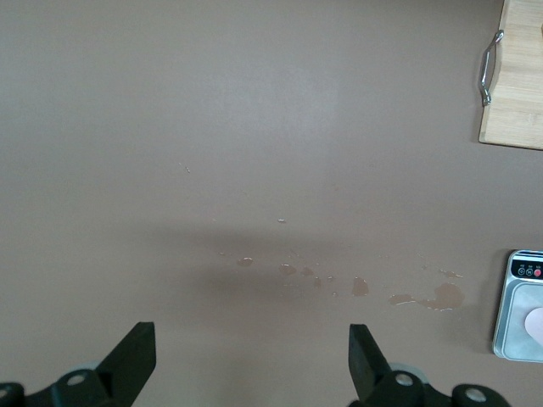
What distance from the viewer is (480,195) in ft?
1.869

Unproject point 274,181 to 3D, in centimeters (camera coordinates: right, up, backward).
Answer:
(0.1, 4.3, -55.7)

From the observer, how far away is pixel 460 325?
60.4cm

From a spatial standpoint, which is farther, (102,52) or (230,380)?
(230,380)

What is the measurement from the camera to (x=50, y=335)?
1.925 feet

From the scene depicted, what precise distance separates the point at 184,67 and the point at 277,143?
0.192 metres

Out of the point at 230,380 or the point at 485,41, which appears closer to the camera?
the point at 485,41

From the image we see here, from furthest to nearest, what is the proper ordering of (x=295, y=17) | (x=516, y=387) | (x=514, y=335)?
(x=516, y=387), (x=514, y=335), (x=295, y=17)

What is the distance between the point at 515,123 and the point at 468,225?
18.7 cm

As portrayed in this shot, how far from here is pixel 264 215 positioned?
0.565m

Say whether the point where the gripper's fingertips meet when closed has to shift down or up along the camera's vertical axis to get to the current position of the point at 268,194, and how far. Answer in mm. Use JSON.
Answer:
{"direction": "up", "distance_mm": 84}

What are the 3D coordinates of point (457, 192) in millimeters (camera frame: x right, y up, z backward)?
(319, 25, -568)

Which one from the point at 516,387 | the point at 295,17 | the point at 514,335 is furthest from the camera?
the point at 516,387

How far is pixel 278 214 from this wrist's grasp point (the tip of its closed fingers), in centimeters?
40.5

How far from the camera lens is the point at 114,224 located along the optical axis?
1.841 feet

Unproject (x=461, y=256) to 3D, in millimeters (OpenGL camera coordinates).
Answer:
(335, -88, -585)

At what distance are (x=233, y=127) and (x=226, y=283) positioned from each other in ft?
0.885

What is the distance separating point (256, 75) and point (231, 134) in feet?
0.337

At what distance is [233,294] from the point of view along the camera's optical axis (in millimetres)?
584

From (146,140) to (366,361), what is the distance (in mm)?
516

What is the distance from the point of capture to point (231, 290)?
1.914ft

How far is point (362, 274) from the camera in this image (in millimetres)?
585

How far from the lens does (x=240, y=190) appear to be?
1.830 ft

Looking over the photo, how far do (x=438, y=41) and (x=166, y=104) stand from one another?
454 millimetres

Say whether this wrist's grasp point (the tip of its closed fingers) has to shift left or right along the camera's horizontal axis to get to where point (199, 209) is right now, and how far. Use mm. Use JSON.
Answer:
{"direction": "left", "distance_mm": 116}

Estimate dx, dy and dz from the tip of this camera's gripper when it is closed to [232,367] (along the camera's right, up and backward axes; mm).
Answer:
(-67, -234, -440)

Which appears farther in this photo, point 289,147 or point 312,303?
point 312,303
